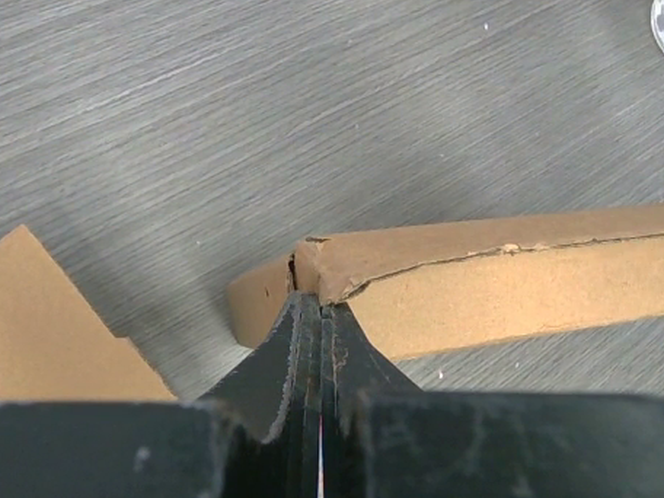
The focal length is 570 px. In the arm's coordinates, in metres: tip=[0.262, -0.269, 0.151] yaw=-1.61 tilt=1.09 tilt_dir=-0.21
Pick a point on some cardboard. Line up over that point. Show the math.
Cardboard: pixel (428, 289)
Spot straight below the gripper: (236, 327)
Offset right in the picture ≈ 0.032 m
Offset up in the picture ≈ 0.006 m
Picture right, in the arm's axes = (cos(yaw), sin(yaw)) = (cos(-1.61), sin(-1.61)) = (-0.039, -0.999)
Picture up, in the arm's axes = (-sin(yaw), cos(yaw)) = (0.999, -0.039)
Move = offset right * picture right + offset up * picture up = 0.032 * (-0.039, -0.999) + 0.006 * (0.999, -0.039) = (0.005, -0.032) m
Target = tip + move = (0.262, -0.269) + (0.005, -0.032) = (0.267, -0.301) m
Distance to move = sqrt(0.005^2 + (-0.032)^2) = 0.032 m
Lined up already (within 0.02 m)? 0.032 >= 0.02, so no
